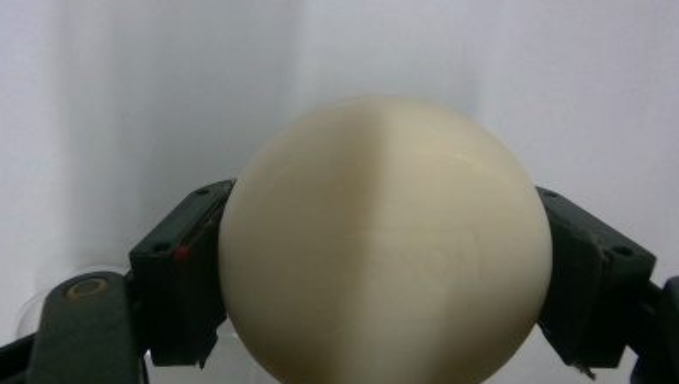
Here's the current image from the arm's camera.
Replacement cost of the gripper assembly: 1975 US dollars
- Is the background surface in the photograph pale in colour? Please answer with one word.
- Yes
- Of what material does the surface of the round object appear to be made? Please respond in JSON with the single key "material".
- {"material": "plastic"}
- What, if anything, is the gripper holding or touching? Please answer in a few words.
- A cream-coloured ball
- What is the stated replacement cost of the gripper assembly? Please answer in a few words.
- 1975 US dollars
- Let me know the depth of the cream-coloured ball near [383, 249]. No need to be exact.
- 7 cm, roughly.
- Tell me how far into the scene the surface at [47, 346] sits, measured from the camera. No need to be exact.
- Somewhere near 5 cm.
